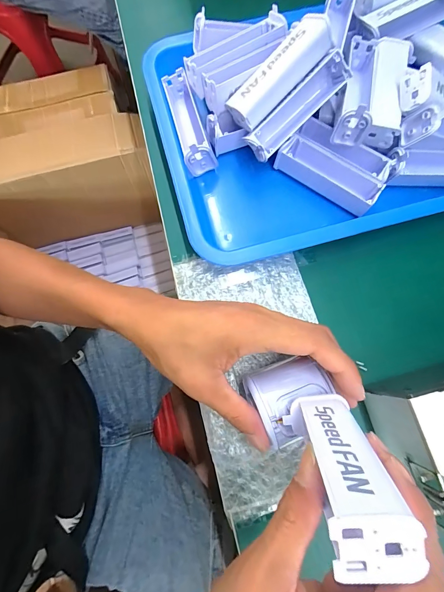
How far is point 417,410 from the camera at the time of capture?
0.223 m

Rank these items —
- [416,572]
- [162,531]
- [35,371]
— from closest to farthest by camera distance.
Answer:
[416,572] → [35,371] → [162,531]

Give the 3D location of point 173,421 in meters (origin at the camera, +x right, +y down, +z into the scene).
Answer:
(-0.095, 0.244, 0.612)

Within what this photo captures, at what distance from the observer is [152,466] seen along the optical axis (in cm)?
45.4

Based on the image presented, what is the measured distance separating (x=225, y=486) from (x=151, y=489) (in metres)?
0.240

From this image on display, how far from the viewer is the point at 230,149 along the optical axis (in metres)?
0.321

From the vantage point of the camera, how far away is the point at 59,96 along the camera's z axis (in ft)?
2.659

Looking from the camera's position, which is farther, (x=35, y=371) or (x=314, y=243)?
(x=35, y=371)

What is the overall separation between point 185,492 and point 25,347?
0.308 m

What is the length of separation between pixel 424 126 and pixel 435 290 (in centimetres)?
15.3

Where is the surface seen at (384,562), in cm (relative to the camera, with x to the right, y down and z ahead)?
(5.8, 9.6, 11.5)

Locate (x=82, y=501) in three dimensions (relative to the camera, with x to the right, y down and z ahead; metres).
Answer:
(-0.171, 0.251, 0.384)

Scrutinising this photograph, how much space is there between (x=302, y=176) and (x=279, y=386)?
0.667ft

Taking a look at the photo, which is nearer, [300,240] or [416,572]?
[416,572]

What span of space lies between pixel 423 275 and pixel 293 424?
0.214 metres

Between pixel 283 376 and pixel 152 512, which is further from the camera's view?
pixel 152 512

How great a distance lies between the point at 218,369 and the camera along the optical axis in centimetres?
21.5

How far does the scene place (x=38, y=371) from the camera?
372 mm

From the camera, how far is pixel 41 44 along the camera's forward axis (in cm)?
90.4

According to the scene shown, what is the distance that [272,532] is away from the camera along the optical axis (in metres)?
0.152

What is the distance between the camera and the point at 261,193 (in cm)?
33.3

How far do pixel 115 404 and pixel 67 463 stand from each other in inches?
3.28

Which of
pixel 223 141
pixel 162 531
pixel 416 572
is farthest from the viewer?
pixel 162 531
